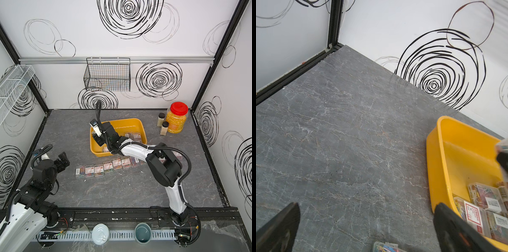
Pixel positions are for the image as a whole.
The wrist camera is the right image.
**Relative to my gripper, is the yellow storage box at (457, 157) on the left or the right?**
To grasp the yellow storage box at (457, 157), the jaws have to slide right.

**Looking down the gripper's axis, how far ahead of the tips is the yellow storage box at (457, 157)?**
The along-axis distance from the fingertips to the yellow storage box at (457, 157) works out to 24.8 cm.

